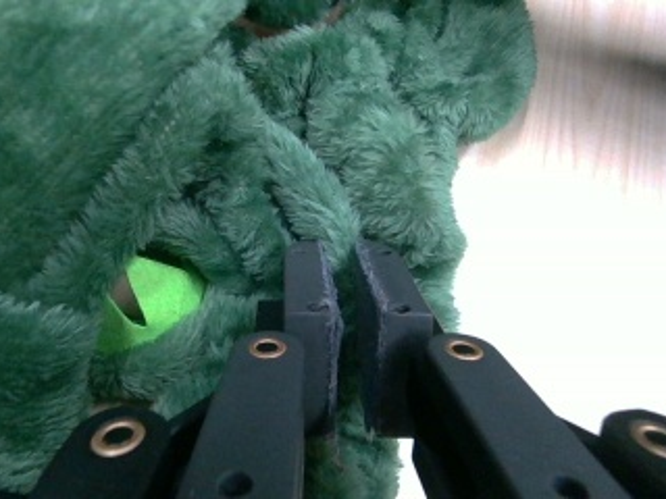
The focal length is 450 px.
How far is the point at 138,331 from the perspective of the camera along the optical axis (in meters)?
0.087

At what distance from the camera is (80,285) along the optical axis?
8.1 cm

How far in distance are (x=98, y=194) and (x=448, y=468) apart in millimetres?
74

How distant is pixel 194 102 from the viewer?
0.289 ft

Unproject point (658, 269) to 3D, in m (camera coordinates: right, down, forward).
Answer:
(0.106, 0.006, 0.156)

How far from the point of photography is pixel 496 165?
16.1cm

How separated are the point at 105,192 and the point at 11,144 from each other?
0.055 feet

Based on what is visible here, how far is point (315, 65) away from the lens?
11.0cm

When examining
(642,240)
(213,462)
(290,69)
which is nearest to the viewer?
(213,462)

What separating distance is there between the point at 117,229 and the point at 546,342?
0.118m

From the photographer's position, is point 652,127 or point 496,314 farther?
point 652,127

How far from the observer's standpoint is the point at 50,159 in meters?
0.076

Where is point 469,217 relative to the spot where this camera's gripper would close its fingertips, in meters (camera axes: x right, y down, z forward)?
(0.043, -0.018, 0.034)

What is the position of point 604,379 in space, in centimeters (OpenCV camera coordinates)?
(7.6, 3.7, 13.3)

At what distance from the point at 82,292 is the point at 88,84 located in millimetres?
38

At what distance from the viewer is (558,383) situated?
129 millimetres

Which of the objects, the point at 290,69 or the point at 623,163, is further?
the point at 623,163

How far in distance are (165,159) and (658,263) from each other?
0.158 meters

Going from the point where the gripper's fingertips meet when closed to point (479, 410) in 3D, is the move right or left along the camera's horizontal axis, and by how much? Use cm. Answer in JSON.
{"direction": "right", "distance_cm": 1.7}

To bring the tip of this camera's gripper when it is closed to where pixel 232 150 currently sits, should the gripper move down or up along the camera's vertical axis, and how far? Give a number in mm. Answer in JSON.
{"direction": "up", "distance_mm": 28}

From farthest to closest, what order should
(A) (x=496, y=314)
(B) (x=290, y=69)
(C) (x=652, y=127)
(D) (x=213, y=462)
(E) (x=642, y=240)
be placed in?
(C) (x=652, y=127) → (E) (x=642, y=240) → (A) (x=496, y=314) → (B) (x=290, y=69) → (D) (x=213, y=462)

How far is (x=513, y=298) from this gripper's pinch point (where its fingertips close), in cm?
5.8

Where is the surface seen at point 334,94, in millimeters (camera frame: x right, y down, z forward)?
(0, -37, 108)

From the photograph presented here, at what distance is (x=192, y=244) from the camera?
86 millimetres

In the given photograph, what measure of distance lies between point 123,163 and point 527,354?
0.115 meters

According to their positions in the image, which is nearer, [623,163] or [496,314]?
[496,314]

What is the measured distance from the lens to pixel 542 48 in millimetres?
198
